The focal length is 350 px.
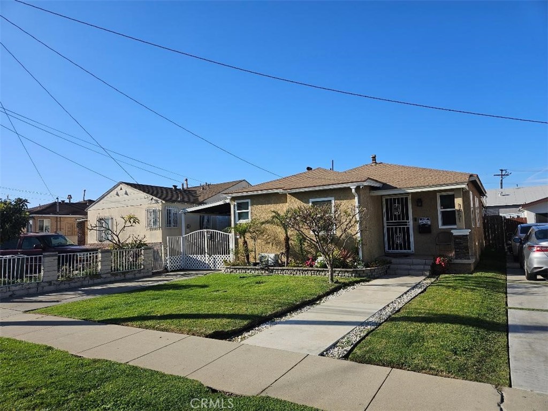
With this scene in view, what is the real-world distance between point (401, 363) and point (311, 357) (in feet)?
3.80

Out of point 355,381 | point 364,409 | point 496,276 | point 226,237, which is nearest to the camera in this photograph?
point 364,409

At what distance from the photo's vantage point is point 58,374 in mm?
4320

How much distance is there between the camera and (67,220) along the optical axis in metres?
32.5

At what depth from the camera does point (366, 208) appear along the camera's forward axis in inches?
502

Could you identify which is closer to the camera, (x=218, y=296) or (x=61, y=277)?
(x=218, y=296)

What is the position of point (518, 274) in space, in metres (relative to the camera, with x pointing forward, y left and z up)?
(11.30, -7.94, -2.23)

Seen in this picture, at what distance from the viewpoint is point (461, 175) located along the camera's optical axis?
12625mm

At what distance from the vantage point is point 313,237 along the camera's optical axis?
42.4ft

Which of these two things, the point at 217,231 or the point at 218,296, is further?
the point at 217,231

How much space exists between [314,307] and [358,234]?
5198 mm

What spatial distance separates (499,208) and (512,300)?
35021 mm

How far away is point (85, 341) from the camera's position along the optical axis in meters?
5.83

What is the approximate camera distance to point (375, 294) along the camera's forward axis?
8852 mm

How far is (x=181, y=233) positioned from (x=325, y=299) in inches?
549

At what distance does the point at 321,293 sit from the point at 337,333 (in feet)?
10.00

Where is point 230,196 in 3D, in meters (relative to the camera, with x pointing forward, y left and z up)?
(15.74, 1.97, 0.40)

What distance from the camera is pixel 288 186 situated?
1413cm

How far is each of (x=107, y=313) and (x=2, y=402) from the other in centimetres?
417

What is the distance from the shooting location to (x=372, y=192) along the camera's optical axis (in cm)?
1323

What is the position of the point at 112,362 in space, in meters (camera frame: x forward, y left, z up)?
(4.75, 2.20, -2.13)

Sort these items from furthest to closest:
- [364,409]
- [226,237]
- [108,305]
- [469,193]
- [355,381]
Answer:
[226,237]
[469,193]
[108,305]
[355,381]
[364,409]

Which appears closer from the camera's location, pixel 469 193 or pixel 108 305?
pixel 108 305
